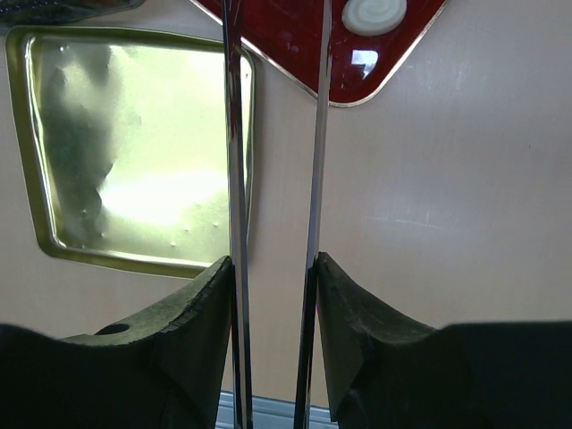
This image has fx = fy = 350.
Toward which side of the picture must the cream swirl disc be pushed to come into line with the gripper? Answer: Left
Is the red tray located at column 282, row 29 within the 9 cm mark from the gripper's fingertips when measured in a straight line? Answer: No
